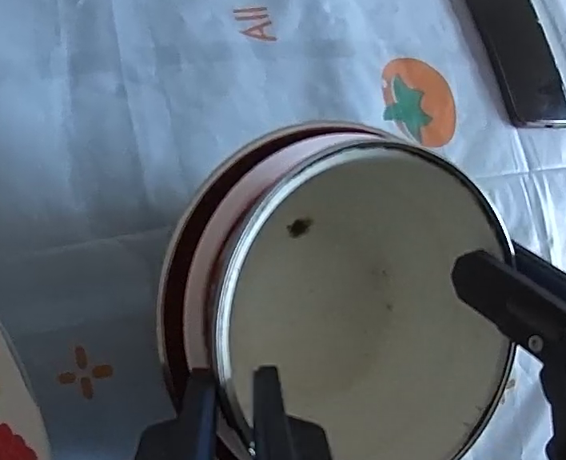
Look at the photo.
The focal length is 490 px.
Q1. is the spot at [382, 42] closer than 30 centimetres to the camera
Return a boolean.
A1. True

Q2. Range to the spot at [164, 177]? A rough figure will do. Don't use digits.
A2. Twenty centimetres

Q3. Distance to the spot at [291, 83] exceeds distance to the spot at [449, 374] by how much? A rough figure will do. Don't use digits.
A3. Six centimetres

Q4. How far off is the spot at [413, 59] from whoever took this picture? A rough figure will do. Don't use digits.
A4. Twenty-six centimetres

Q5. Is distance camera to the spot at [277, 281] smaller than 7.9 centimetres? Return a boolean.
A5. False

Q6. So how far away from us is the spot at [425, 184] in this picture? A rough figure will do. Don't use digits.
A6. Fifteen centimetres

